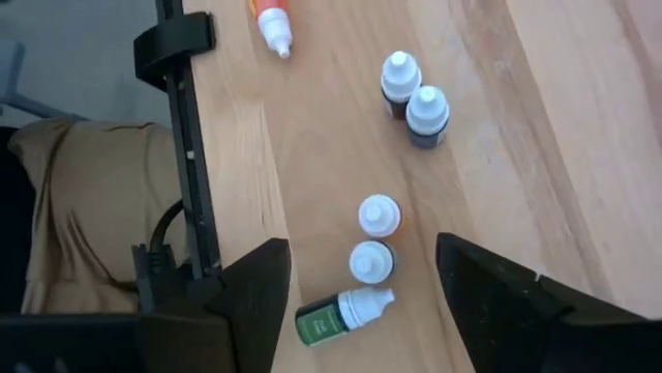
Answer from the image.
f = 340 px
With respect to the orange bottle, the white cap at column 378, row 210 is positioned to the right in the frame.
Sliding the orange bottle over to the white cap at column 378, row 210 would move it in the image in this vertical direction: down.
